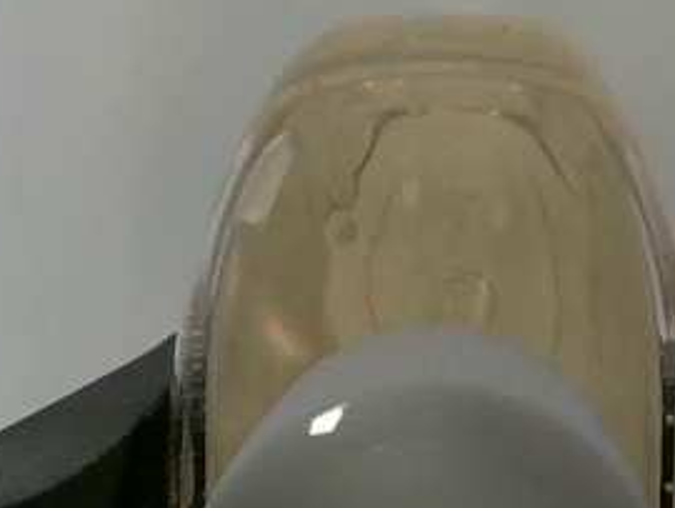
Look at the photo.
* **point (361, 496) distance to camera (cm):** 7.7
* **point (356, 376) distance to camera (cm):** 8.1
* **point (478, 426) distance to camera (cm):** 7.7
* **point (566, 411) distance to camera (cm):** 7.8
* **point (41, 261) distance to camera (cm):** 41.1
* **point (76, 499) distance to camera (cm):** 7.8
